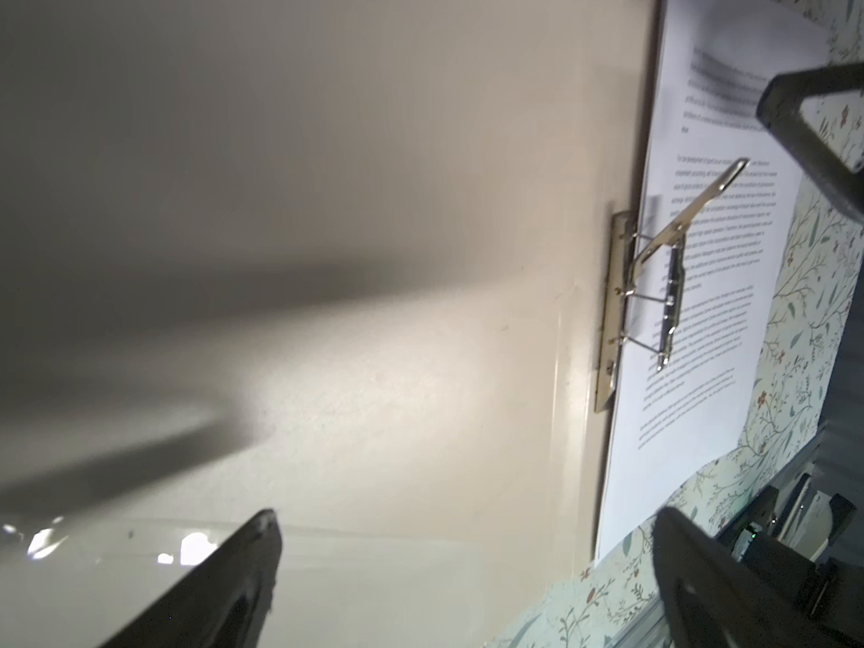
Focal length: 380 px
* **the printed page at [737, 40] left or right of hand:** right
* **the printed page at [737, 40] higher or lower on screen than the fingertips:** higher
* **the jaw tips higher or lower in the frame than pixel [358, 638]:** higher
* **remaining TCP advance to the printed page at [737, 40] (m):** 0.18
